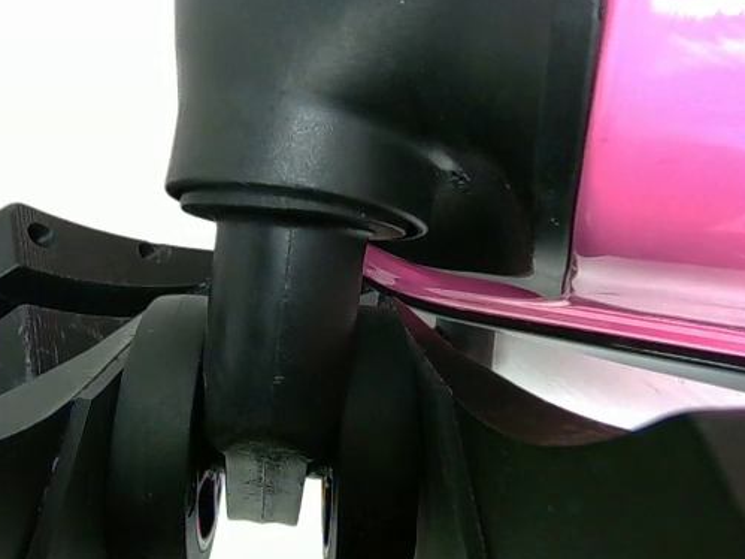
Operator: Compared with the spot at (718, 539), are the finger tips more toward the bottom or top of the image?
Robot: top
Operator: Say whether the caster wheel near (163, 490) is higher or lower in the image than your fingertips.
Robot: lower
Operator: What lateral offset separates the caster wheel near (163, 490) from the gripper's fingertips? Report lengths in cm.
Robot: left by 1.6 centimeters
